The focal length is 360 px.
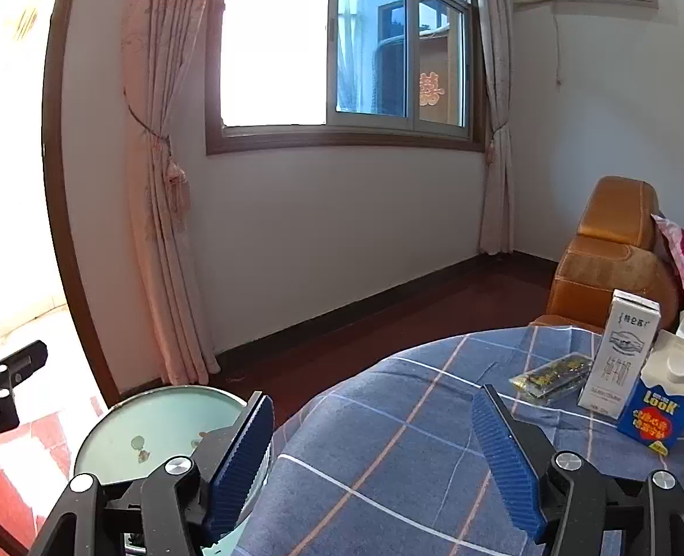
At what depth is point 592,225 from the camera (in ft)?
3.566

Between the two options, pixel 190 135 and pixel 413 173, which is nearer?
pixel 190 135

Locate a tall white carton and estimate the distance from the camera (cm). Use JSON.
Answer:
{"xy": [621, 355], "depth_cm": 27.3}

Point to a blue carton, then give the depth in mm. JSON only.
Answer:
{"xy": [661, 404], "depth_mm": 225}

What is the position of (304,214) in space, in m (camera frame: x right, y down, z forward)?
(-0.159, -0.266, 1.472)

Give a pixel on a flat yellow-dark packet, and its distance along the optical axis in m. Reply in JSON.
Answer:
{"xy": [551, 378], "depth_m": 0.342}

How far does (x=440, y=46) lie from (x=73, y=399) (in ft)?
9.208

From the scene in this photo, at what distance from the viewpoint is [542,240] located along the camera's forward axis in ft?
7.707

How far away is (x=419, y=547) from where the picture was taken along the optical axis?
19.4 centimetres

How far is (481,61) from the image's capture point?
6.556ft

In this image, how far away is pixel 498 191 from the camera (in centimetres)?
228.5

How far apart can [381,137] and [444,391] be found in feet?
4.937

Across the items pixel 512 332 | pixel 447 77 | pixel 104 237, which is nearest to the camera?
pixel 512 332

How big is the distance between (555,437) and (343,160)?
1.435 m

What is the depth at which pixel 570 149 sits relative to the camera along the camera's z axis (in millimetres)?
2013

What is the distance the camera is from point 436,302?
203.8cm

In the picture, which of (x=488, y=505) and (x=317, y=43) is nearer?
(x=488, y=505)

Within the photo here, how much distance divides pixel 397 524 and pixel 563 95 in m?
2.729

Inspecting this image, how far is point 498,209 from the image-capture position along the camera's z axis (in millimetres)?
2329

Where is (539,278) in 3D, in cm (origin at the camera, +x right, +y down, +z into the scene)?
(143.8, -1.8, 233.9)
